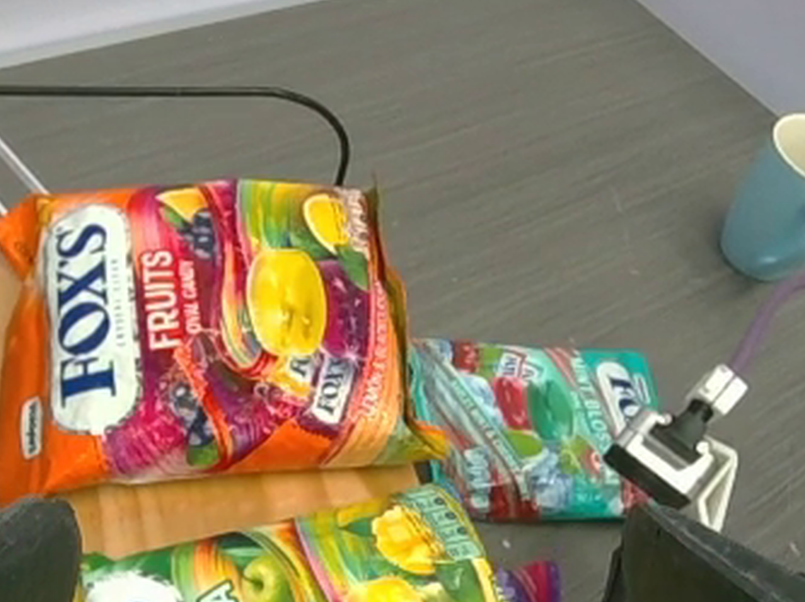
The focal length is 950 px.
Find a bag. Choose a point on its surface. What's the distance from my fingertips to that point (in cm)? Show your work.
Where the fingertips would meet: at (348, 518), depth ≈ 14.9 cm
Bag: at (204, 330), depth ≈ 33.5 cm
Ahead = object depth - fingertip depth = 33.5 - 14.9 = 18.6 cm
Right of the fingertips ≈ -5.5 cm
Down from the fingertips ≈ -4.3 cm
Total distance = √(ahead² + right² + down²) = √(18.6² + (-5.5)² + (-4.3)²) = 19.9 cm
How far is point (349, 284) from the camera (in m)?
0.363
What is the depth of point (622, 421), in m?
0.578
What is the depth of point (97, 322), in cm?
33.4
